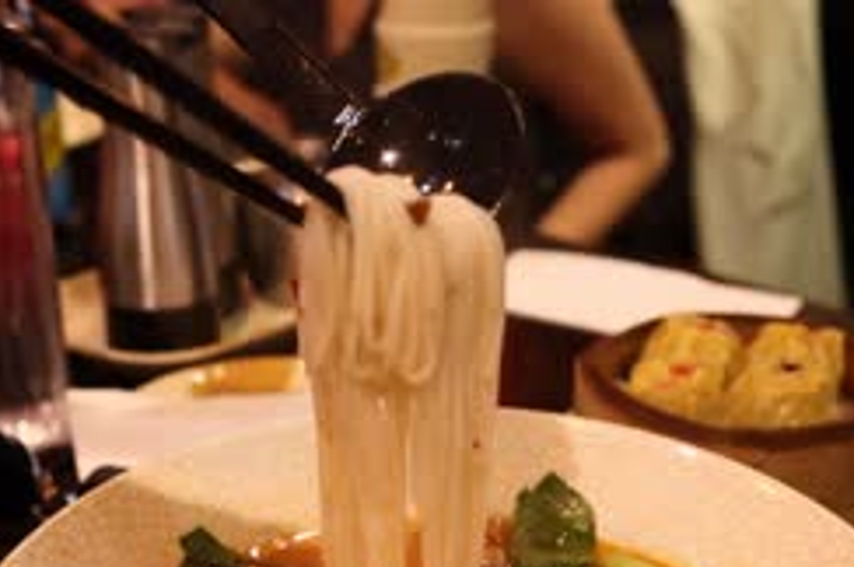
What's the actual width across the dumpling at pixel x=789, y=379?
About 3.9 centimetres
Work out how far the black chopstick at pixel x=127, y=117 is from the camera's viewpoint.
About 52.9 centimetres
